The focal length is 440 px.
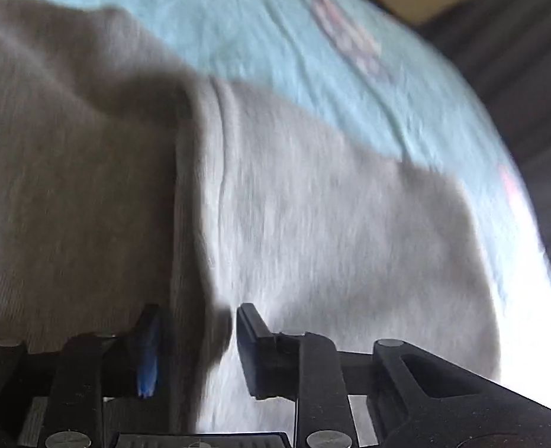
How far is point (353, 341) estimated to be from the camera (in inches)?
7.58

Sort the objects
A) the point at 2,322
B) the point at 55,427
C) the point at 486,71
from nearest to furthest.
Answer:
the point at 55,427
the point at 2,322
the point at 486,71

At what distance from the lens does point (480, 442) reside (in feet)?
0.201

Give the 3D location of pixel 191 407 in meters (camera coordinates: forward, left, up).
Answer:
(0.126, 0.024, -0.056)

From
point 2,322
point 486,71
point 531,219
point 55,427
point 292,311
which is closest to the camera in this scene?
point 55,427

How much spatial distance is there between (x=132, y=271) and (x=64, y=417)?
0.110m

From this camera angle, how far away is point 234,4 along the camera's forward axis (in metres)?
0.359

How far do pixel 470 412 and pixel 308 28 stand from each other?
44.5 centimetres

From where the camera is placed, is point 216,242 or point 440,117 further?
point 440,117

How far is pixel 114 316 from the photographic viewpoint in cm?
15.8

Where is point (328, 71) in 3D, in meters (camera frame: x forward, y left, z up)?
(0.412, -0.054, 0.145)

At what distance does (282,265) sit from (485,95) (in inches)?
60.17

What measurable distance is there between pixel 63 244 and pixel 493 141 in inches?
28.72

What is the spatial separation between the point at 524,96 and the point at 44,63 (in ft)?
4.942

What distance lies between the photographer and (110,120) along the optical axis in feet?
0.624

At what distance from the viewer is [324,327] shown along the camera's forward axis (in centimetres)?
18.7

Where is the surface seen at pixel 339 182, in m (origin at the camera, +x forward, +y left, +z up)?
(0.232, -0.034, 0.021)

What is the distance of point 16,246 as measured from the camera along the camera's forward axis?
144 millimetres

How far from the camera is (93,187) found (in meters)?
0.173

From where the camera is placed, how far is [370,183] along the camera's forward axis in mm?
252

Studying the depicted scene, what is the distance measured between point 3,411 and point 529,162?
1.444 m

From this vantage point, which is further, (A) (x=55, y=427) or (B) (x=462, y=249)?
(B) (x=462, y=249)

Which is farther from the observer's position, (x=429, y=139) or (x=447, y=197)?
(x=429, y=139)
